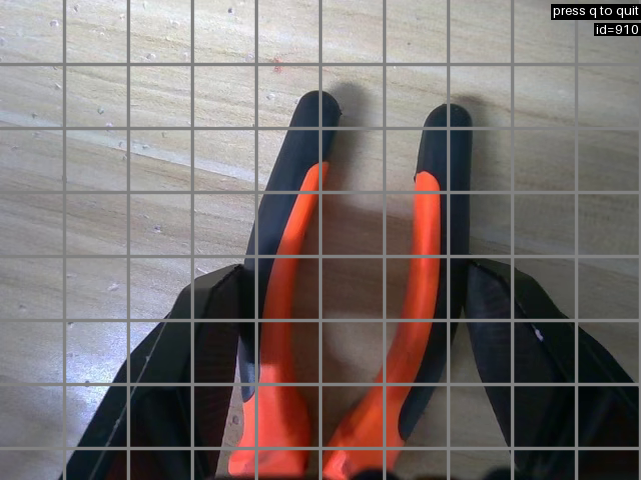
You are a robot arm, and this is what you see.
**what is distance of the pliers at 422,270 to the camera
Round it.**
0.10 m.

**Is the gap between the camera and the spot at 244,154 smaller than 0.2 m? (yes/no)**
Yes.

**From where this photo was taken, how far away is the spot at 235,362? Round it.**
0.09 m.

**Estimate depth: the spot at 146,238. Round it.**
0.12 m.

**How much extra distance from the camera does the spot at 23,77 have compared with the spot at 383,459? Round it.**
0.03 m.

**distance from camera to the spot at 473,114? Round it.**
0.11 m.

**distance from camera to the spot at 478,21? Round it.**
0.11 m.

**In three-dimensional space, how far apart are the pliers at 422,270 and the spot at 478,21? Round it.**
0.07 m.

